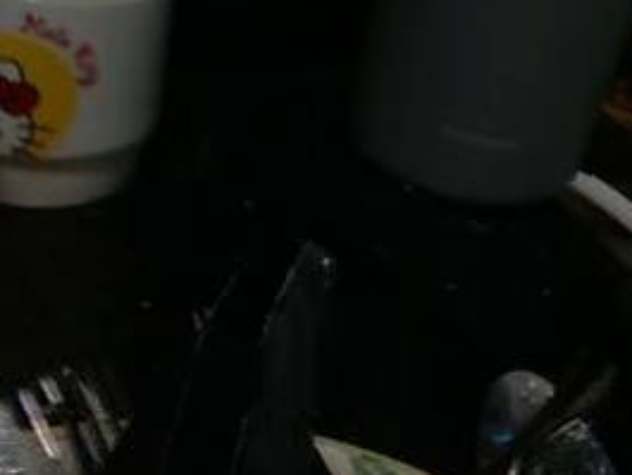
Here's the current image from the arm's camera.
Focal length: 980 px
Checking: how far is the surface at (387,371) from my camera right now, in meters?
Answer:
0.305
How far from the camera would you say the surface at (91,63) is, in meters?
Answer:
0.318
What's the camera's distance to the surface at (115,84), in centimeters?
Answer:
32.9
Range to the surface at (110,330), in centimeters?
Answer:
30.4
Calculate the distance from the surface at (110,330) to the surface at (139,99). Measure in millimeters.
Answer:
84
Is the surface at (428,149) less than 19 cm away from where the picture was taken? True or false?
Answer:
false
